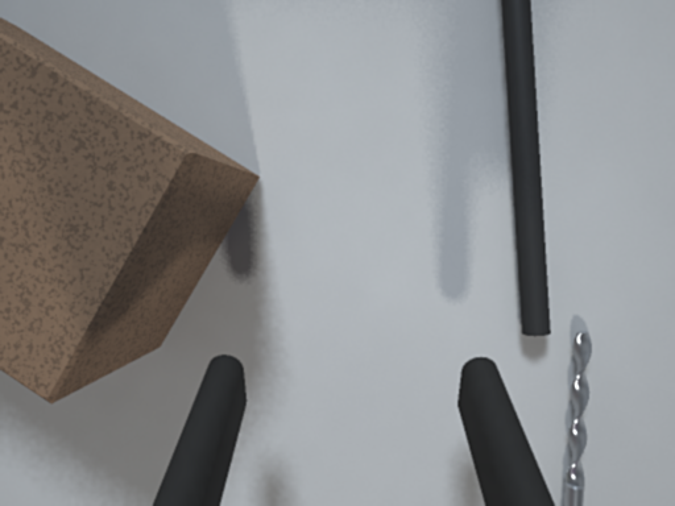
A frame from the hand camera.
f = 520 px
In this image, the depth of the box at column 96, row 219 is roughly 89 millimetres.
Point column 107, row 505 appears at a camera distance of 141 millimetres.
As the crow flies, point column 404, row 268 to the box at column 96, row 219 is 71 millimetres.
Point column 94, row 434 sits 140 millimetres from the camera.
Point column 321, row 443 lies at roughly 133 millimetres from the camera.
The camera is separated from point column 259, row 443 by 135 millimetres.
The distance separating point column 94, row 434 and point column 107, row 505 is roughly 20 millimetres.
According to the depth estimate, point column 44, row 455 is 142 millimetres from the camera.
